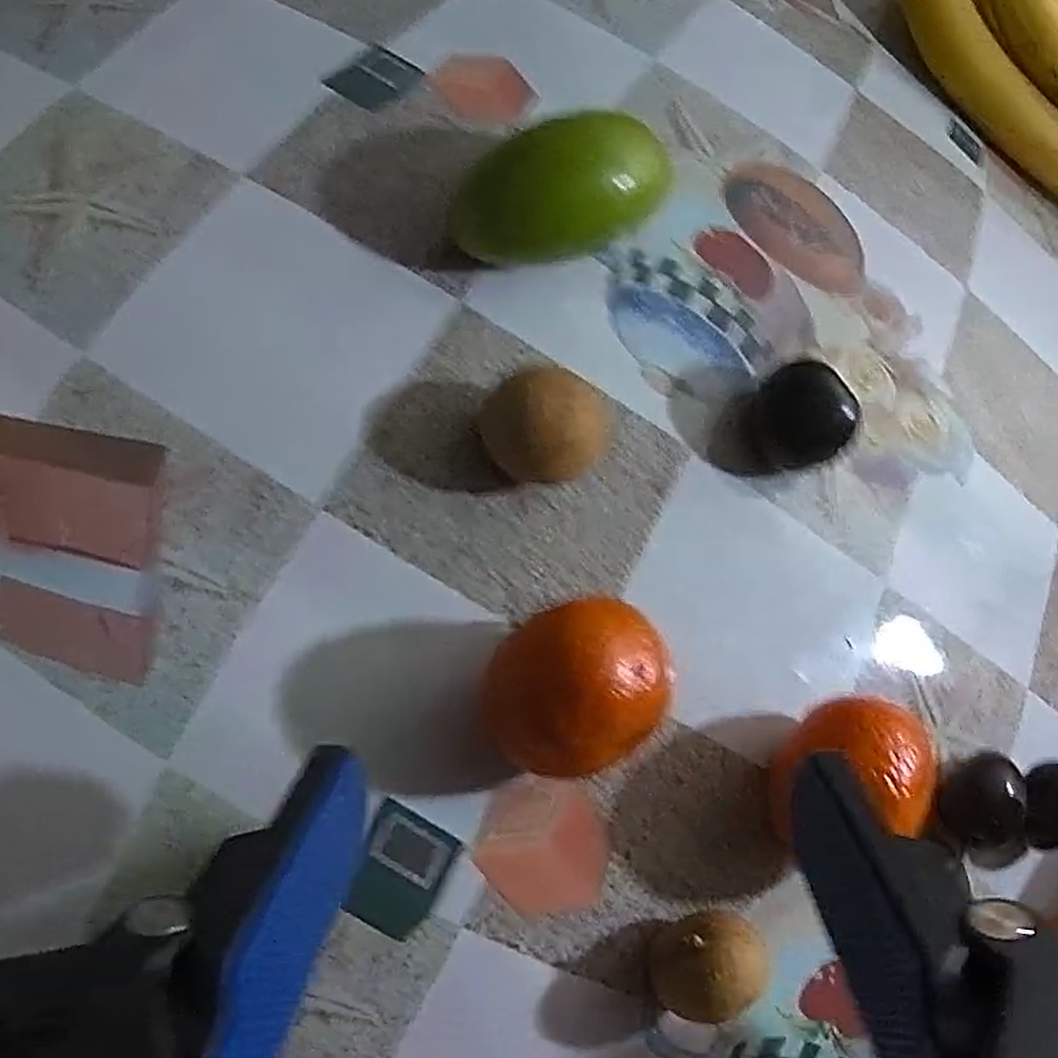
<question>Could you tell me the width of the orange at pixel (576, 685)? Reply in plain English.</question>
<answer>A grasp on the orange at pixel (576, 685) requires a jaw opening of about 3.6 cm.</answer>
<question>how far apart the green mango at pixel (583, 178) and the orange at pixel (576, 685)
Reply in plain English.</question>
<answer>The segment joining the green mango at pixel (583, 178) and the orange at pixel (576, 685) has a length of 11.4 cm.</answer>
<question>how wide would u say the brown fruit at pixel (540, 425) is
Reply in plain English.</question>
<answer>The brown fruit at pixel (540, 425) measures 2.6 cm across.</answer>
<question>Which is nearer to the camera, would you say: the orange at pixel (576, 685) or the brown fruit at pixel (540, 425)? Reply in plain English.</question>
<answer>Comparing how far the orange at pixel (576, 685) and the brown fruit at pixel (540, 425) are from the camera, the nearer is the orange.</answer>
